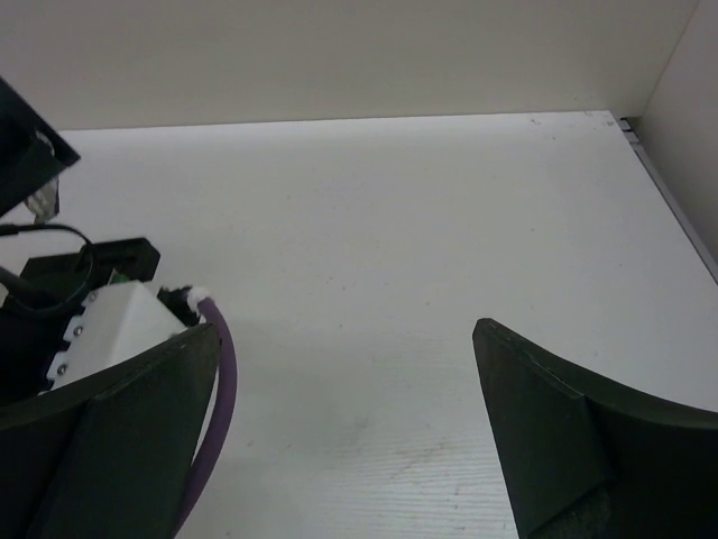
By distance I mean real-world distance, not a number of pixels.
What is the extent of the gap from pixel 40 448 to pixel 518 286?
0.43 m

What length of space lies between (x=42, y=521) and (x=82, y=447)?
0.46 inches

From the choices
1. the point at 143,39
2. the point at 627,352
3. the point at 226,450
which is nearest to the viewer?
the point at 226,450

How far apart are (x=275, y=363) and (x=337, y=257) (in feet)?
0.44

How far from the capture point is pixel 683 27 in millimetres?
532

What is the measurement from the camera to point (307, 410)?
372 millimetres

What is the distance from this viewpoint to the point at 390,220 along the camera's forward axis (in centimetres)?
50.4

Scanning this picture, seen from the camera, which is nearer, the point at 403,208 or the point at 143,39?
the point at 403,208

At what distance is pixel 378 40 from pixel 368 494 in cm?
50.6

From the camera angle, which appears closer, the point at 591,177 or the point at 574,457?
the point at 574,457

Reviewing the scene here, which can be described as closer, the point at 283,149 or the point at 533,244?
the point at 533,244

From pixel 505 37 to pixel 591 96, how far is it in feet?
0.52

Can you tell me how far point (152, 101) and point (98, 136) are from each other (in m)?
0.10

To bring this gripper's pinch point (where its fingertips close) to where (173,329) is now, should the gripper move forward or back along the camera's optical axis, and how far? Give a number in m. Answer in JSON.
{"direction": "forward", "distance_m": 0.066}

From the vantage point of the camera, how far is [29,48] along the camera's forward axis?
56.5 centimetres

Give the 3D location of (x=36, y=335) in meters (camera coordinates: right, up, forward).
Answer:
(-0.161, -0.031, 0.217)

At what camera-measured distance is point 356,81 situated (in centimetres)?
59.2

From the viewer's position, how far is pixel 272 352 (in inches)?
16.06

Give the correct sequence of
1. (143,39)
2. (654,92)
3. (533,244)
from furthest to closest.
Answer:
1. (654,92)
2. (143,39)
3. (533,244)

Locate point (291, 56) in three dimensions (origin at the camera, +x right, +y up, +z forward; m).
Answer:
(-0.090, 0.278, 0.567)

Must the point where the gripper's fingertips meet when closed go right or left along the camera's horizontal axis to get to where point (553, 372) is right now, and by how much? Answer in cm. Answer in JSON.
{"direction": "right", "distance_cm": 4.7}

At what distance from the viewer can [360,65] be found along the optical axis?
1.888ft

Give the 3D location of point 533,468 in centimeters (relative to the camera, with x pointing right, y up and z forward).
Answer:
(3.8, -4.4, 9.8)

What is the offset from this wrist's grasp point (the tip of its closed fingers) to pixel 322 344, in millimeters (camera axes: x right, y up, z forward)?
(-30, -47, 261)

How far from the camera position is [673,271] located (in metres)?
0.44

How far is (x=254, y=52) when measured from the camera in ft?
1.85

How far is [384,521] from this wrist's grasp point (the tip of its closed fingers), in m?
0.23
